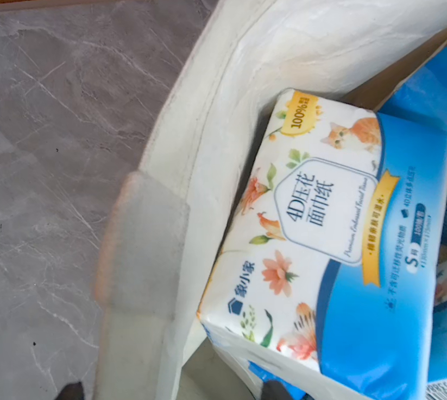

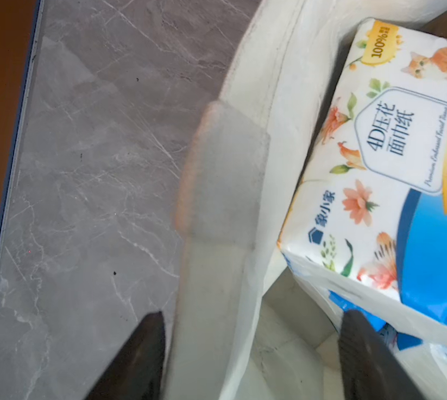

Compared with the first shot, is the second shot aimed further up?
no

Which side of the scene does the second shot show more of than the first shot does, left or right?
left

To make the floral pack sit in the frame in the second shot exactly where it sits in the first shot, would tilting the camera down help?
no

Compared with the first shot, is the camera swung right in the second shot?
no

